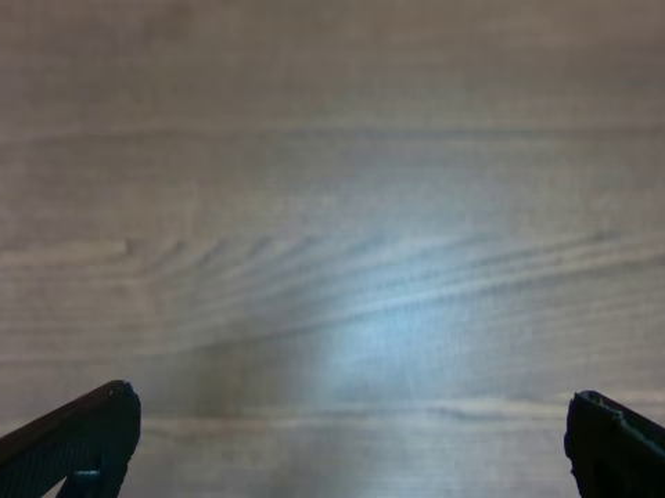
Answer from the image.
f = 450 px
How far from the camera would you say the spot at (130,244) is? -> The depth is 0.331 metres.
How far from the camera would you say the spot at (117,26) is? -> The depth is 0.375 metres.
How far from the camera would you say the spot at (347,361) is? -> The depth is 0.315 metres.
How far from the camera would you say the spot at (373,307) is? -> The depth is 0.325 metres.
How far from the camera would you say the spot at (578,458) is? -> The depth is 0.088 metres.
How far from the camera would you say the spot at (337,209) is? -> The depth is 0.343 metres.
